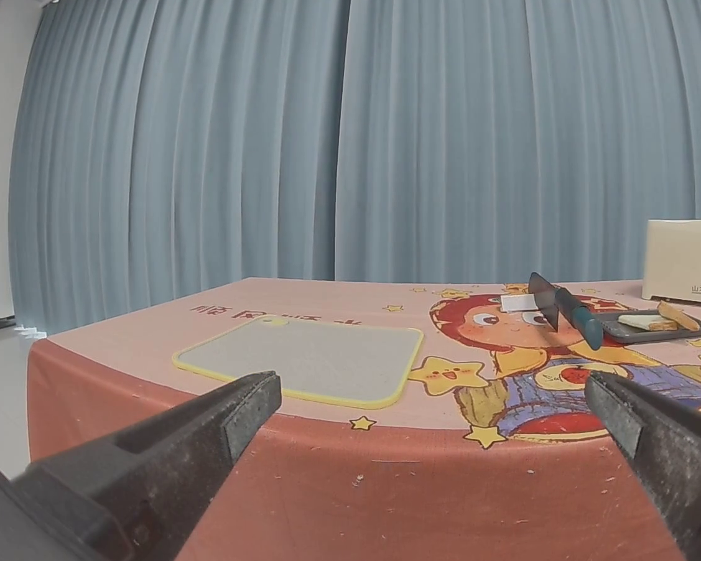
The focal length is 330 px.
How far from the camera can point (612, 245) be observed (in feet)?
3.505

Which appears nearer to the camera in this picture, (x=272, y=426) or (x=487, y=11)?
(x=272, y=426)

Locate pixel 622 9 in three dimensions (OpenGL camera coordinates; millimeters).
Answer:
(1197, 1222, -803)

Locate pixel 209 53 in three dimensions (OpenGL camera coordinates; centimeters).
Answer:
(-77.9, 110.0, -137.8)

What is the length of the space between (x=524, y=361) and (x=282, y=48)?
156.1 centimetres

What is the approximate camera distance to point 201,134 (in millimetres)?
1464

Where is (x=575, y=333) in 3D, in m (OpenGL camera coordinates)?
(0.298, -0.084, -0.376)

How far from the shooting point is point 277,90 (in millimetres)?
1295

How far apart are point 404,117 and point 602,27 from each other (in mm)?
1030

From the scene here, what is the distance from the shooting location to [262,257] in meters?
1.456

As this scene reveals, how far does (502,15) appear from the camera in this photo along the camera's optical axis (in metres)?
0.993

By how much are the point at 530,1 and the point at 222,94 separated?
59.22 inches

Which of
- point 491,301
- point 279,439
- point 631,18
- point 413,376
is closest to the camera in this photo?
point 279,439

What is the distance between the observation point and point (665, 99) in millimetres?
846

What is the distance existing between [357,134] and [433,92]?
0.363 m

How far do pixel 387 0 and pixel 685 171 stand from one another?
5.191 feet

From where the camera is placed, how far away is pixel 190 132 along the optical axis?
147.4 centimetres

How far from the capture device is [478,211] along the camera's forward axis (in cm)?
117.0

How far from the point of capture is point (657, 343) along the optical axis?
0.292 meters

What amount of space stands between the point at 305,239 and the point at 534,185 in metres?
0.960

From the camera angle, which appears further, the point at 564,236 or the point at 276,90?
the point at 276,90

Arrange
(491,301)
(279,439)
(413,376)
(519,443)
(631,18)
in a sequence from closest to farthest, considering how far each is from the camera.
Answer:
(519,443)
(279,439)
(413,376)
(491,301)
(631,18)

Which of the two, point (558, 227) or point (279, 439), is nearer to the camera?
point (279, 439)
